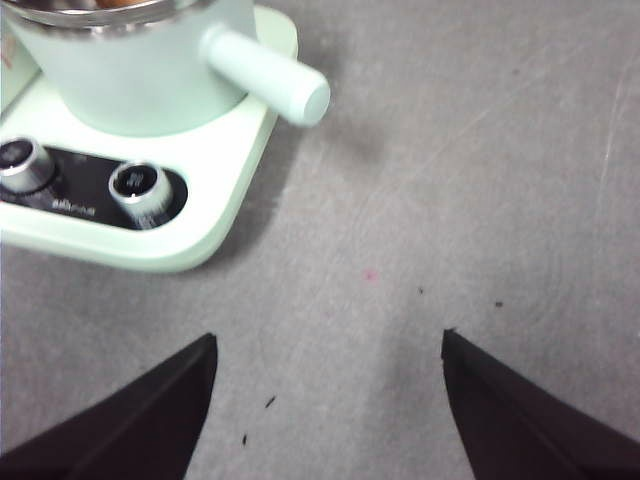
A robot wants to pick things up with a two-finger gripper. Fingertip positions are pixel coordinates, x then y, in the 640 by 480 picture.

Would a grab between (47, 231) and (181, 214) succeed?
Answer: No

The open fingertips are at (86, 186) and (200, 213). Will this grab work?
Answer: Yes

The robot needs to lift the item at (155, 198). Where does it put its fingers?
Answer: [[107, 207], [182, 185]]

